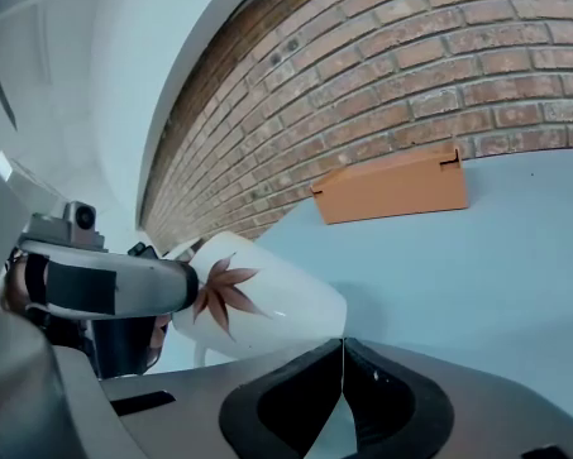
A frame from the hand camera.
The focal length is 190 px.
Prompt: How far does the camera sit from point column 282, row 210?
A) 154.4 cm
B) 79.2 cm
Response: B)

Prompt: Of point column 483, row 165 and point column 407, row 291, which one is farther from the camera?
A) point column 483, row 165
B) point column 407, row 291
Response: A)

Prompt: Let me know whether point column 367, row 114 is farther from the camera than 20 cm.
A) Yes
B) No
Response: A)

